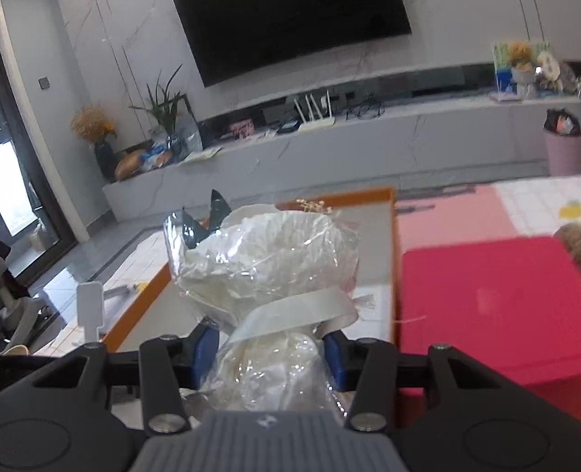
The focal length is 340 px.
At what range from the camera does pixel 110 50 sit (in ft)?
6.36

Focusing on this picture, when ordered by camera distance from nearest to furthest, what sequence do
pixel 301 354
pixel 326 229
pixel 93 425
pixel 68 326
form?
pixel 93 425
pixel 301 354
pixel 326 229
pixel 68 326

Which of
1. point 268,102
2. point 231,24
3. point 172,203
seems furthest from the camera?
point 172,203

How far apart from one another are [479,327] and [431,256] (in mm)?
70

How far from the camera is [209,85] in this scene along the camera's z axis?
72.98 inches

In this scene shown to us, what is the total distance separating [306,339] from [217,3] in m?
2.01

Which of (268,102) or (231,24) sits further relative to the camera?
(268,102)

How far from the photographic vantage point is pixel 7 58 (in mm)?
1580

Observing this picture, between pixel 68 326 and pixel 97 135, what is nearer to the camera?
pixel 68 326

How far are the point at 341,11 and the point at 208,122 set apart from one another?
1092 mm

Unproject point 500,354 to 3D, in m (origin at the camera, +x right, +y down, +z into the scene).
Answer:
(0.100, 0.055, 0.134)

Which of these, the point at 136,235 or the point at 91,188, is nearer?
the point at 136,235

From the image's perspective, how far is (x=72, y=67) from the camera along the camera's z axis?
6.850 feet

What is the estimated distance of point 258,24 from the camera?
159.2 centimetres

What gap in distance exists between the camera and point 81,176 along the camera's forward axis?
89.62 inches

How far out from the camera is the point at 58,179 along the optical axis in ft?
6.87

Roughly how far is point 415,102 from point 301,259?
1.84 m

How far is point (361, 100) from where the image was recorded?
1789mm

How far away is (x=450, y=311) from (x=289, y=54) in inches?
70.81

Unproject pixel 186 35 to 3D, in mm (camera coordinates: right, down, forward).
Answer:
(-591, -1187, 1705)

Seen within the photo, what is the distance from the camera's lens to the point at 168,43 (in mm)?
1840

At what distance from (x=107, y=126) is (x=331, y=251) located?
2.59 metres

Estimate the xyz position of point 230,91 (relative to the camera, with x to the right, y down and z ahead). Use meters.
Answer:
(-0.352, -0.877, 1.938)
